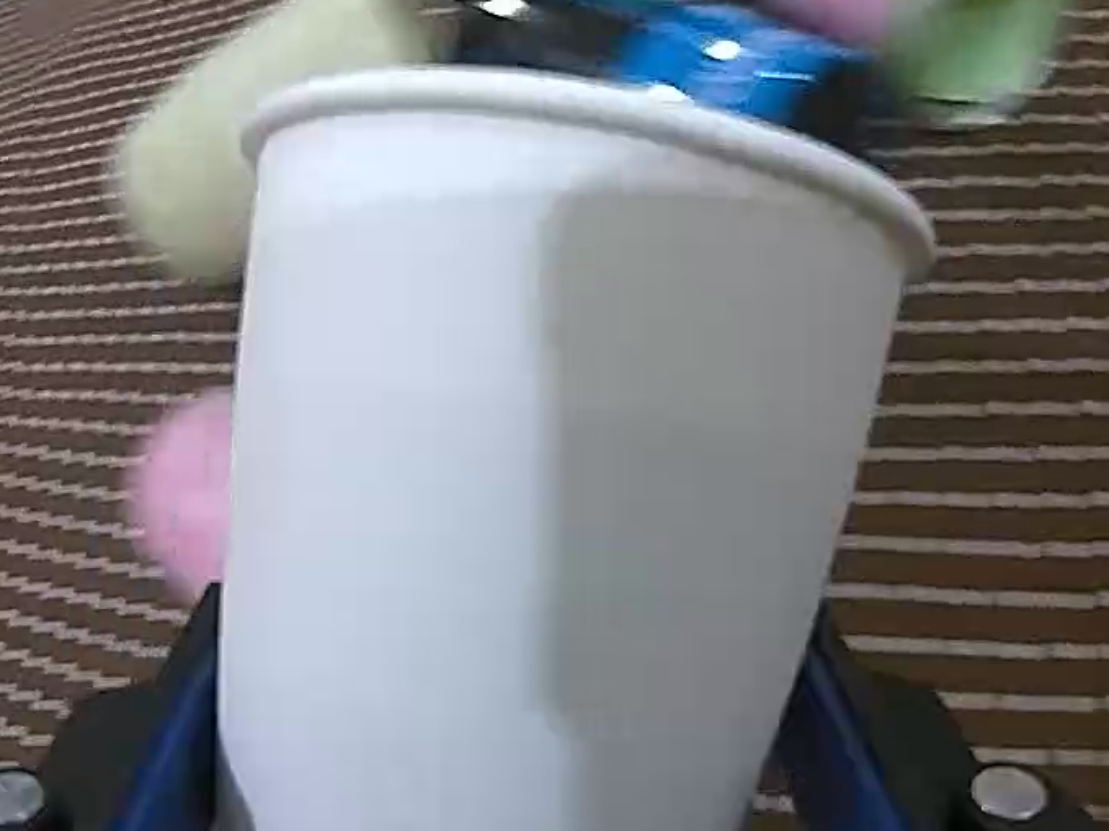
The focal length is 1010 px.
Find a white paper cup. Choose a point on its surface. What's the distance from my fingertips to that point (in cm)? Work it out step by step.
Where the fingertips would meet: pixel (498, 607), depth ~ 13.1 cm
White paper cup: pixel (559, 337), depth ~ 7.4 cm
Ahead = object depth - fingertip depth = 7.4 - 13.1 = -5.7 cm
Right of the fingertips ~ 0.5 cm
Down from the fingertips ~ -3.5 cm
Distance = sqrt(ahead**2 + right**2 + down**2) = sqrt((-5.7)**2 + 0.5**2 + (-3.5)**2) = 6.7 cm
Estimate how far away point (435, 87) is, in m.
0.07
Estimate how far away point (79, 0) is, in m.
0.54
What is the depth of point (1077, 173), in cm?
24.8
